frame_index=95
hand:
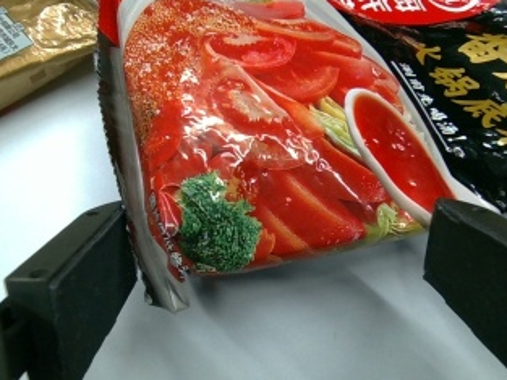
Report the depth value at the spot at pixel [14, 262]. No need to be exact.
About 0.11 metres
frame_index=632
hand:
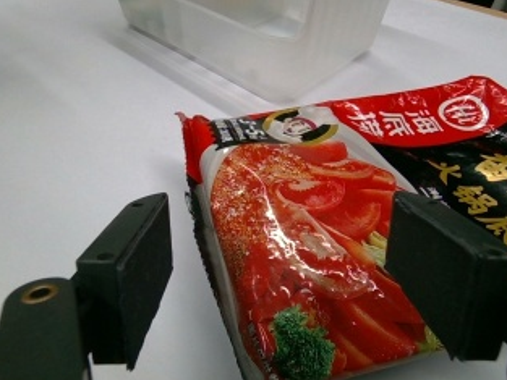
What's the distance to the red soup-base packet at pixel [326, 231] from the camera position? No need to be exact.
About 0.13 metres
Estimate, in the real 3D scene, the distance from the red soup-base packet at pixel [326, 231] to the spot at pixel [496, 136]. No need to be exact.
About 0.13 metres
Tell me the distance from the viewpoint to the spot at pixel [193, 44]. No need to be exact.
About 0.28 metres
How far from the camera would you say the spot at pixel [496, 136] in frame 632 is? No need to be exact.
About 0.19 metres
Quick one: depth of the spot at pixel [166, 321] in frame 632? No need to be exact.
About 0.15 metres
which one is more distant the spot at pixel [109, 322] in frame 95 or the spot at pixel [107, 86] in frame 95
The spot at pixel [107, 86] in frame 95
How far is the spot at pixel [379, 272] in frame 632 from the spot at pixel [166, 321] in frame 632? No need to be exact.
About 0.09 metres
